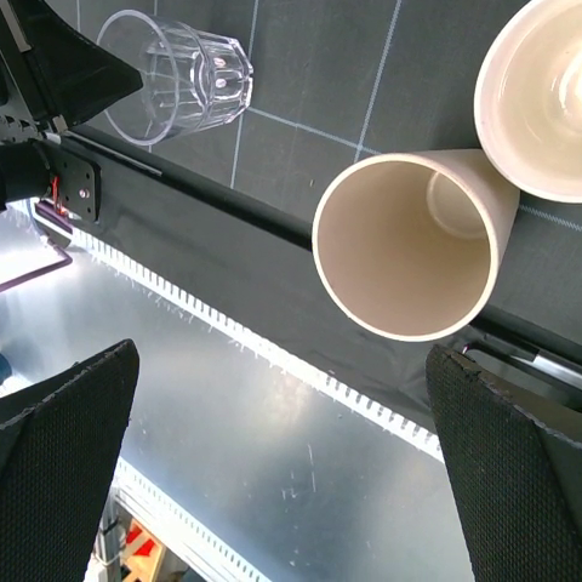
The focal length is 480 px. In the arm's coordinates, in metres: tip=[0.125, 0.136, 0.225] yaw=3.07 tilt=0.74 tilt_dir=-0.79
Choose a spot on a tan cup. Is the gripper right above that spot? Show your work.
Tan cup: pixel (410, 235)
Where the gripper would land: (470, 210)
Offset right in the picture ≈ -0.022 m
Offset up in the picture ≈ -0.010 m
Picture right, in the arm's axes = (cos(yaw), sin(yaw)) = (cos(3.07), sin(3.07)) = (-0.997, 0.072)
Picture up, in the arm's axes = (-sin(yaw), cos(yaw)) = (-0.072, -0.997)
Move = offset right * picture right + offset up * picture up = -0.022 * (-0.997, 0.072) + (-0.010) * (-0.072, -0.997) = (0.023, 0.008) m
Target = tip + move = (0.125, 0.136) + (0.023, 0.008) = (0.148, 0.144) m
Length of the move = sqrt(0.023^2 + 0.008^2) = 0.024 m
Lined up (within 0.02 m)? 0.024 >= 0.02, so no
